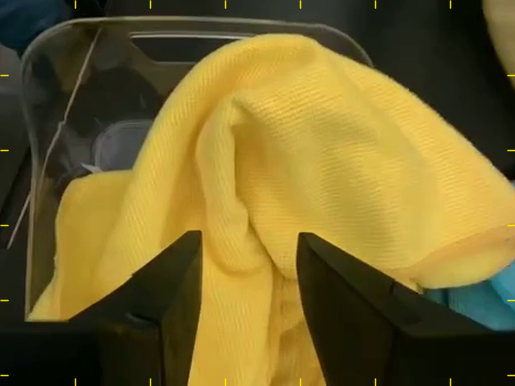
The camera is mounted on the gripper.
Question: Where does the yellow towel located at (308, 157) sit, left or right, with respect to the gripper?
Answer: right

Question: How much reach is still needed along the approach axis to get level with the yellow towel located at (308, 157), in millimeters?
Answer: 55

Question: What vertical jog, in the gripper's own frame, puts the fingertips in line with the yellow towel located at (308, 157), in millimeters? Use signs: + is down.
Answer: -10

